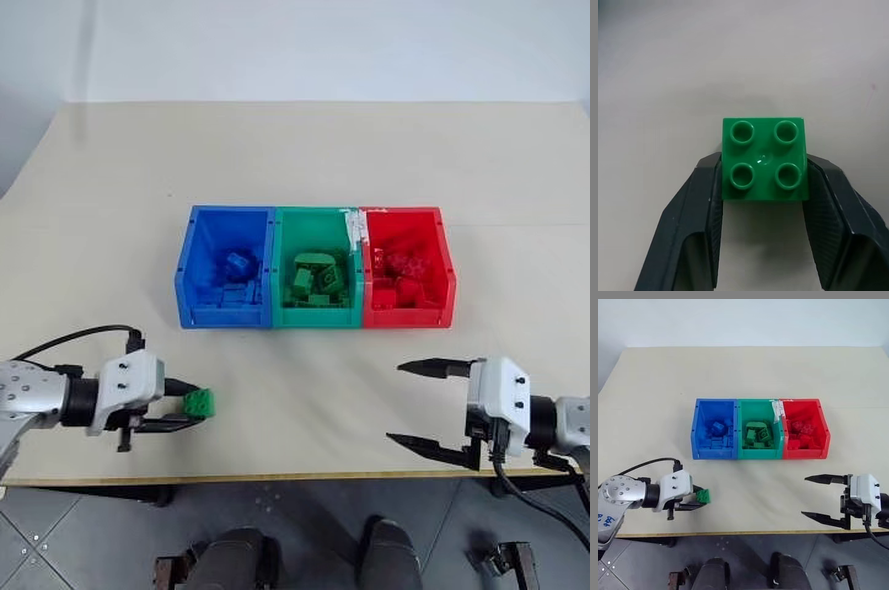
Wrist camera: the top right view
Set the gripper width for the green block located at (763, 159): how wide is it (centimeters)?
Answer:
Maybe 3.1 centimeters.
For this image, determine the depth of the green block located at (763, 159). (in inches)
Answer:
Somewhere near 3.5 inches.
